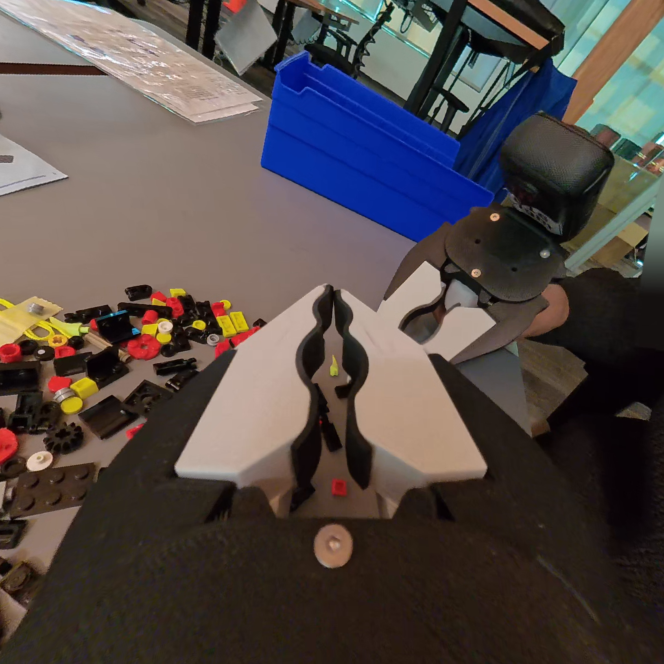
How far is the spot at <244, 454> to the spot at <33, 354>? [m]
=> I'd say 0.162 m.
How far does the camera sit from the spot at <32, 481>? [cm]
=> Roughly 13.3 cm from the viewpoint.
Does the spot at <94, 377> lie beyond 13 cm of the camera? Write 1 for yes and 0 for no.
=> 1
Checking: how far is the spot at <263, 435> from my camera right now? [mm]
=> Estimated at 73 mm.
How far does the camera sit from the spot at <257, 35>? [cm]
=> 249.3 cm or so.
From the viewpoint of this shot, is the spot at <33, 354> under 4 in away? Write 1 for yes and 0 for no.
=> 0
